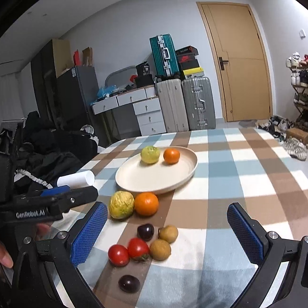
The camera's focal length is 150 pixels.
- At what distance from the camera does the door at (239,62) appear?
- 194.0 cm.
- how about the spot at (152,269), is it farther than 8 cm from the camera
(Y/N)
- Y.
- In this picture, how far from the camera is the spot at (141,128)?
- 220.2 cm.
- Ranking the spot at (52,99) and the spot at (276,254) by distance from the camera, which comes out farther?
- The spot at (52,99).
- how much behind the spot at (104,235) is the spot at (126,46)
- 195.1 cm.
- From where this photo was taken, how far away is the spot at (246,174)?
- 26.9 cm.
